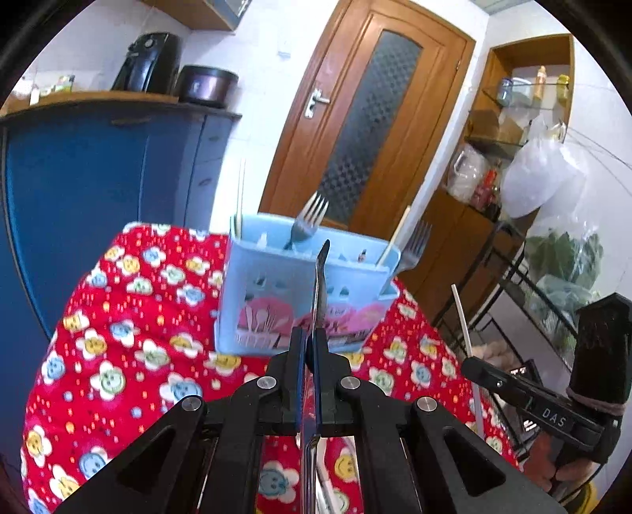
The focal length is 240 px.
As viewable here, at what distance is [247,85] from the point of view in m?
1.035

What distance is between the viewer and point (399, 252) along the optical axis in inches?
11.06

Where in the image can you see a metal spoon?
(321, 276)

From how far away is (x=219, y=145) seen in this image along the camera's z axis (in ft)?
3.587

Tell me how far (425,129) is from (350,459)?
1527mm

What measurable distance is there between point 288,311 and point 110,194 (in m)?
0.598

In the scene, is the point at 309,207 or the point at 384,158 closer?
the point at 309,207

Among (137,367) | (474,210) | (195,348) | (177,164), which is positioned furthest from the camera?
(474,210)

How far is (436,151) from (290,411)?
156.5 centimetres

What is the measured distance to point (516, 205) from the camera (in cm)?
52.6

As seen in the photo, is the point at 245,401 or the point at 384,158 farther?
the point at 384,158

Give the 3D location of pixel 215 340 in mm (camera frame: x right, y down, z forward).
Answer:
(-108, 78, 252)

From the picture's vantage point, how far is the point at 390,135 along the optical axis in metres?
1.185

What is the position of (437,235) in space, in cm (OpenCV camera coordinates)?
(63.1, -17.6, 109.4)

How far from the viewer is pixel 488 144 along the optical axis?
0.861 meters

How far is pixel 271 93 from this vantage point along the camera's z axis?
107.2 centimetres

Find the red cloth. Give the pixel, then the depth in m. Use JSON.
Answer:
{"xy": [130, 336], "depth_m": 0.202}

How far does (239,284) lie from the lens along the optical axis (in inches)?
7.53

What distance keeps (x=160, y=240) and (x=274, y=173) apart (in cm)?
108.5
